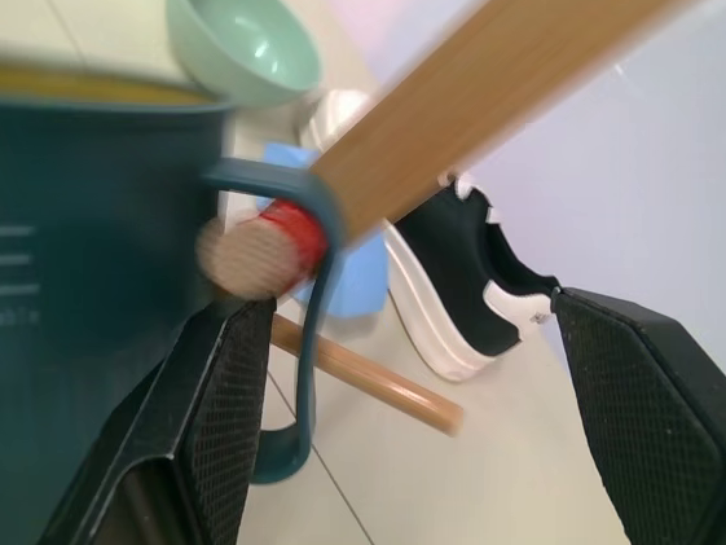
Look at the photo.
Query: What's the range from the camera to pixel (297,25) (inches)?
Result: 16.7in
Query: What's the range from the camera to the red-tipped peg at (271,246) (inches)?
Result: 3.5in
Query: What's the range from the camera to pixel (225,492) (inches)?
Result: 2.7in
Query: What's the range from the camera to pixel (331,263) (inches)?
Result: 4.1in
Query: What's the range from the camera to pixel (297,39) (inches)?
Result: 16.6in
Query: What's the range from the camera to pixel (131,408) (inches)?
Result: 2.4in
